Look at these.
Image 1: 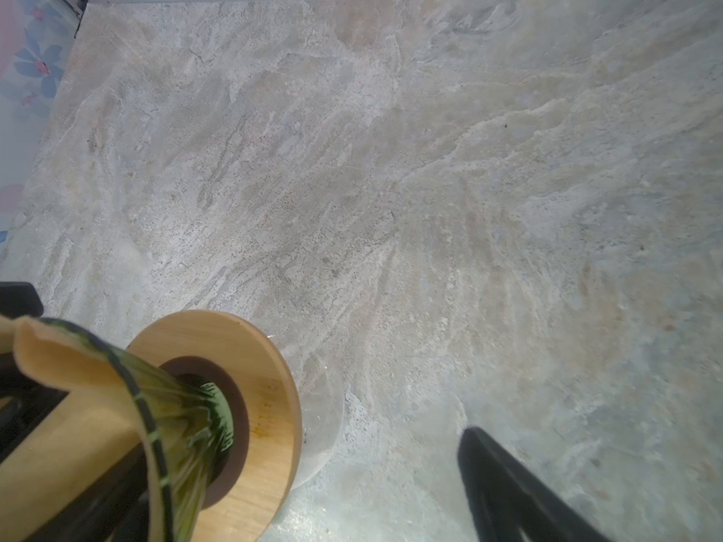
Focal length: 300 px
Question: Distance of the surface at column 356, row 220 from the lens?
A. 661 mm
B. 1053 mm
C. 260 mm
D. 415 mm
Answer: C. 260 mm

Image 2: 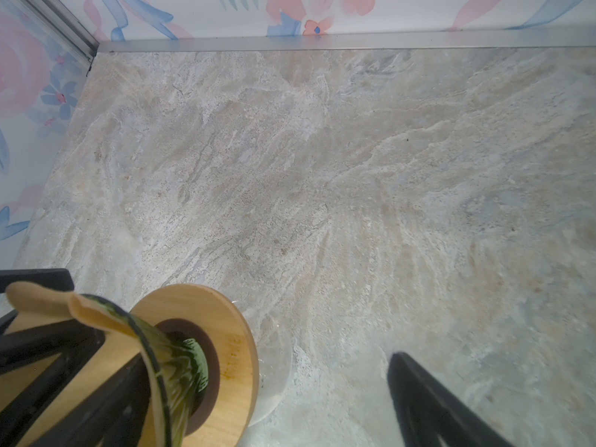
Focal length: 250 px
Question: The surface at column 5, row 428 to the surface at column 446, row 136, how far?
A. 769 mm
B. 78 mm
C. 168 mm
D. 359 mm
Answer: D. 359 mm

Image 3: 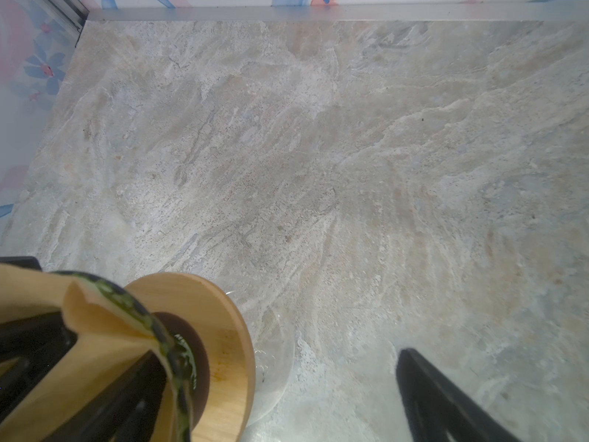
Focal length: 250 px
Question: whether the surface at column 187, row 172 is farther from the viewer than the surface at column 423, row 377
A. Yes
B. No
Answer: A. Yes

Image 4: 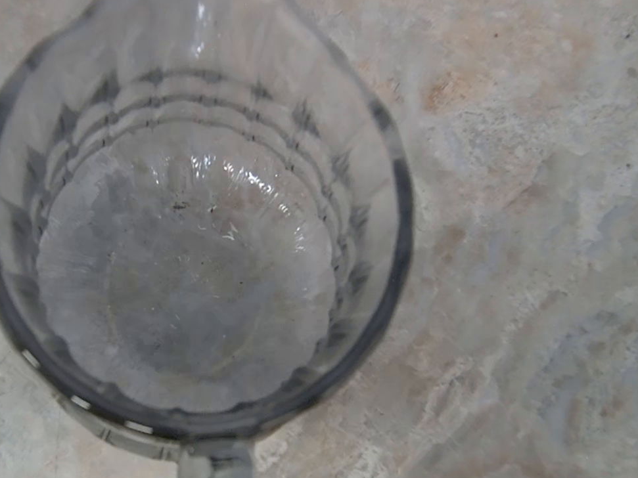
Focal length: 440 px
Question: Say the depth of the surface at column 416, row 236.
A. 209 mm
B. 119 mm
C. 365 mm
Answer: A. 209 mm

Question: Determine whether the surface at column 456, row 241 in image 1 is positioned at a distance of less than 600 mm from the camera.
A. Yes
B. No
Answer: A. Yes

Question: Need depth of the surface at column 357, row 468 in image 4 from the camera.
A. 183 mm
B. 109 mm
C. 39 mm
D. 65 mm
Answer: A. 183 mm

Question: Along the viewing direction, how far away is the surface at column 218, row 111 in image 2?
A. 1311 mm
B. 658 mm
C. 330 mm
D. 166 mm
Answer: C. 330 mm

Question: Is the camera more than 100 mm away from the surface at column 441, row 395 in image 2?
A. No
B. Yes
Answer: A. No

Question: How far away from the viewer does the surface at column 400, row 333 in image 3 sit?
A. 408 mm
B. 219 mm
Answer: B. 219 mm

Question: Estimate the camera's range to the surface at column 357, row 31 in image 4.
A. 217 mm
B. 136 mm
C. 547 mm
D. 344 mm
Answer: A. 217 mm

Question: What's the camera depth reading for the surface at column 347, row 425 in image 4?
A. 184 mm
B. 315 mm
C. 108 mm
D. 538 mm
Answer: A. 184 mm

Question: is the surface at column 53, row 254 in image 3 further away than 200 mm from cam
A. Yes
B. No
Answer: A. Yes

